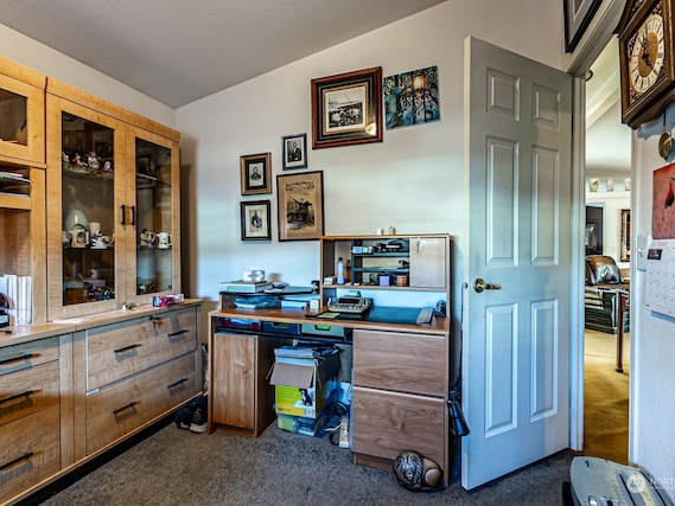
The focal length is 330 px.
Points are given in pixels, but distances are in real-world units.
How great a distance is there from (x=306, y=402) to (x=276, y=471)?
1.28 feet

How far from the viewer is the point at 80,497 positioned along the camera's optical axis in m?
1.61

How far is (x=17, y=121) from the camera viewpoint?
1.66 metres

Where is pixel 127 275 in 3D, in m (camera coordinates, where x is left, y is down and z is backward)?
(1.36, 0.15, -2.17)

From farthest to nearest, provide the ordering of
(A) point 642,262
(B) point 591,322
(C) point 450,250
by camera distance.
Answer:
(B) point 591,322 → (C) point 450,250 → (A) point 642,262

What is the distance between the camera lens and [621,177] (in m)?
5.79

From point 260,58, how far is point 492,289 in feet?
7.20

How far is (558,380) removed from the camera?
1.87 m

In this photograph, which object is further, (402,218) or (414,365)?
(402,218)

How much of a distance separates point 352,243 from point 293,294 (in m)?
0.57

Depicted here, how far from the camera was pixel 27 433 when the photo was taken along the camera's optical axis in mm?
1514

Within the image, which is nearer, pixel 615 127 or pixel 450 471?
pixel 450 471

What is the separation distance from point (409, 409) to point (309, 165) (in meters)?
1.77

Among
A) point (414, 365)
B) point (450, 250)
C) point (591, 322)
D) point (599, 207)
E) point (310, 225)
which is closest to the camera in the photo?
point (414, 365)

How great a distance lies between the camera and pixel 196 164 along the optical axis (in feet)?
9.45

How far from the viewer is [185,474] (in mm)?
1774

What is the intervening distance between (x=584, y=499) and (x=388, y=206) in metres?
1.76

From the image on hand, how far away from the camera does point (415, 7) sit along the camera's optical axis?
212cm

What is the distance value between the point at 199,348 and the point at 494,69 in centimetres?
260

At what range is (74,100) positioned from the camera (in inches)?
72.3

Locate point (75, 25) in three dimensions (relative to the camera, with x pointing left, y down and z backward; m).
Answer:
(1.44, -1.25, -1.85)

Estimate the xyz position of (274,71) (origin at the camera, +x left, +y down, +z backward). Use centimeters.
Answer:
(48, -141, -258)

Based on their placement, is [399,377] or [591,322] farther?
[591,322]
